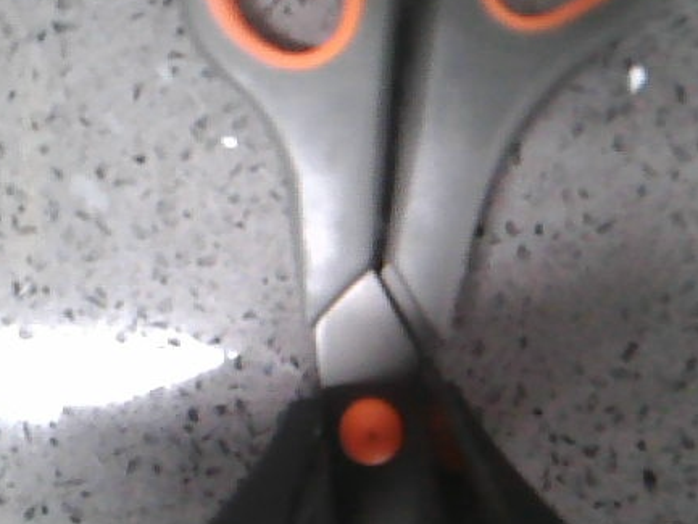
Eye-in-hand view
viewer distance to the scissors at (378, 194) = 11.4 cm.
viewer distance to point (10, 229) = 12.6 cm.
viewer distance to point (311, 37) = 12.0 cm.
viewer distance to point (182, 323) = 12.7 cm.
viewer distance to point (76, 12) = 12.3 cm.
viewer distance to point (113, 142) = 12.5 cm.
